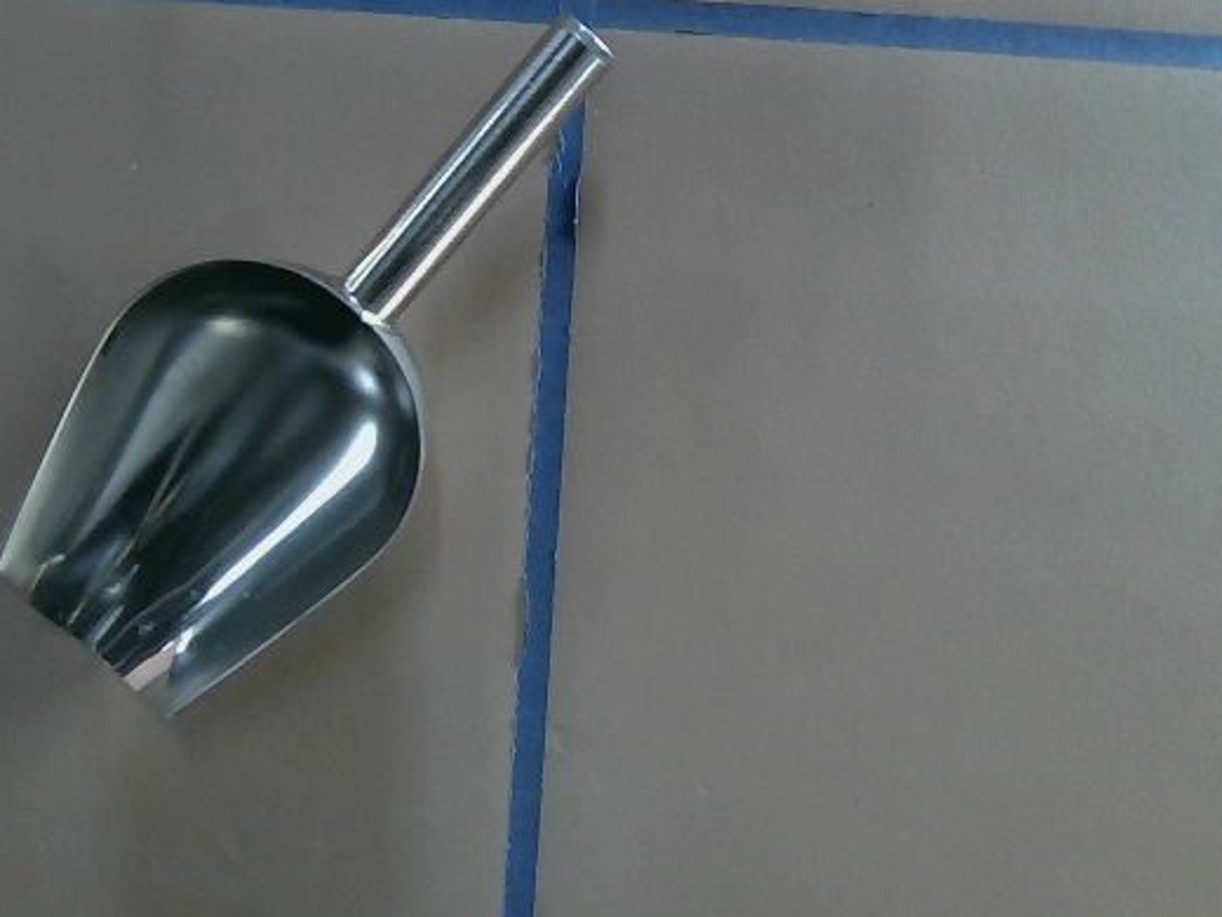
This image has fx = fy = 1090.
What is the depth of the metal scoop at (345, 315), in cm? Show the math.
True size ≈ 22.8 cm
Edges: (84, 640), (579, 25)
Size in the image = √((579 − 84)² + (640 − 25)²) = 789 px
Distance from the camera = focal length × true size ÷ size in the image = 1090 × 22.8 ÷ 789 = 31.5 cm
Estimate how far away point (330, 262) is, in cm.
34.0
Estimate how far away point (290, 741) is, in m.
0.348
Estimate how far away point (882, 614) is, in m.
0.347
